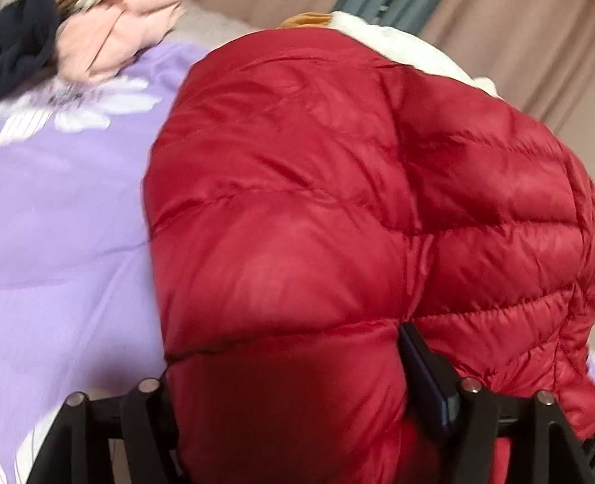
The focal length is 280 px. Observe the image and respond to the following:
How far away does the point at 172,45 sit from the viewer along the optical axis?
0.312 m

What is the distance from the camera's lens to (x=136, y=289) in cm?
12.1

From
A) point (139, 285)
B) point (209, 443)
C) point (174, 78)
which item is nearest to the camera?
point (209, 443)

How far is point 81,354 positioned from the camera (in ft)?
0.277

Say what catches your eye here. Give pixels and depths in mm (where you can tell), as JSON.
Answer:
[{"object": "purple flowered bedsheet", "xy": [34, 232]}, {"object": "white fluffy blanket", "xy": [410, 49], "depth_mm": 372}]

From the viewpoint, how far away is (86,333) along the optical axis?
0.092m

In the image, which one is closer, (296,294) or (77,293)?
(296,294)

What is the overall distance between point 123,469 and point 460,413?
11.5 centimetres

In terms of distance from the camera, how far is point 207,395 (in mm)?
60

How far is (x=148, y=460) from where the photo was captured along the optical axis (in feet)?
0.140

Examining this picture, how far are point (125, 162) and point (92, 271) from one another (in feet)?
0.333

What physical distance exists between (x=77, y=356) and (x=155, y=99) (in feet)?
0.948

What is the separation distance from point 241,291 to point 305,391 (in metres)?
0.030

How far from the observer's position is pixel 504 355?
9.4 centimetres

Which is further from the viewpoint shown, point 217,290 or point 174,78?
point 174,78

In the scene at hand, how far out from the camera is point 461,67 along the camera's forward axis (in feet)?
2.753

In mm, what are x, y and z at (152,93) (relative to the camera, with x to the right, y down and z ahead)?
(-177, -184, 279)

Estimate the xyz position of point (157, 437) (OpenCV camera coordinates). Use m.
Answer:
(-0.036, 0.048, 0.052)
